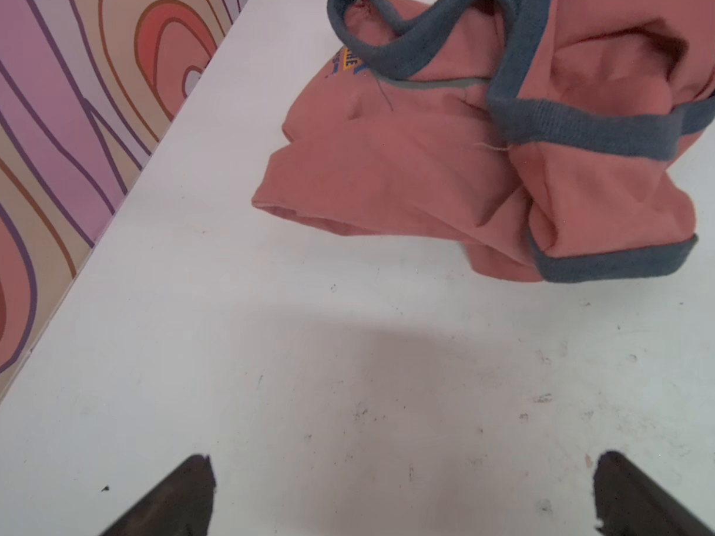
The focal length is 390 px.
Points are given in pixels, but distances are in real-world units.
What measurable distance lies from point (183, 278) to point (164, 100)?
0.217 m

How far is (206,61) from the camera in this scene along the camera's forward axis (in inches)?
16.32

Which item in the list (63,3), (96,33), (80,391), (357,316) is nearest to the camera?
(357,316)

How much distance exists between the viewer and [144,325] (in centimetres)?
23.1

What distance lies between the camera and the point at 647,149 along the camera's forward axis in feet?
0.430

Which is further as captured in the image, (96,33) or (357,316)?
(96,33)

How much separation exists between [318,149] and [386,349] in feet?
0.313

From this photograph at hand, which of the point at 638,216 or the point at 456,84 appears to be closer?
the point at 638,216

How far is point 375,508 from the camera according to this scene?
16.3 cm

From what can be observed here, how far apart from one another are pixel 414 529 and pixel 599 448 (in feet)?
0.262

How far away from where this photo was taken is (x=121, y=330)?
0.765 feet

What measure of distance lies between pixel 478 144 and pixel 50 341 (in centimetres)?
25.1

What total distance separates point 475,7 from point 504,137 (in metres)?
0.063

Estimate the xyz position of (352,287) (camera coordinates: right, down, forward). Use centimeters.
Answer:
(-0.1, 0.9, 20.9)

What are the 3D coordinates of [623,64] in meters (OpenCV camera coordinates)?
(0.119, -0.085, 0.160)

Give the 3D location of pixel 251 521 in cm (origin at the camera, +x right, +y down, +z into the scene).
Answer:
(-4.3, 9.8, 17.4)

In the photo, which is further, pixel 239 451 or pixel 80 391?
pixel 80 391

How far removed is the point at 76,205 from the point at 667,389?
389mm

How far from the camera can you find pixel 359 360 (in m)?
0.192

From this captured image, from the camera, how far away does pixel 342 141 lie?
18.6 cm

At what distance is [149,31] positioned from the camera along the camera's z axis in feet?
1.156

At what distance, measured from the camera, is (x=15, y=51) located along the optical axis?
0.892 feet

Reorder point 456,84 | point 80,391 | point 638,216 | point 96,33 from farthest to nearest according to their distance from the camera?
point 96,33 > point 80,391 > point 456,84 > point 638,216
